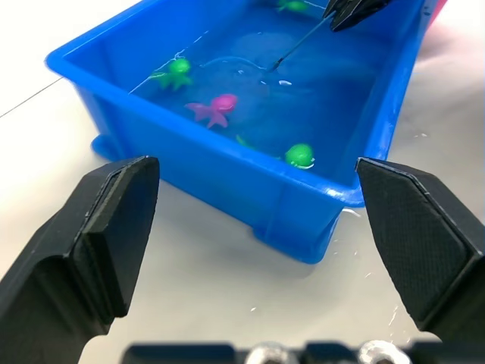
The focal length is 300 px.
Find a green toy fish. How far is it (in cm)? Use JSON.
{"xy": [176, 79], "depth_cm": 25.4}
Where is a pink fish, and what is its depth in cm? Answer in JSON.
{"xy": [223, 104], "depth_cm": 23.9}
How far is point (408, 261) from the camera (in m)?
0.071
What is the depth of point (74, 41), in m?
0.187
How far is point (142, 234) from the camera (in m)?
0.081
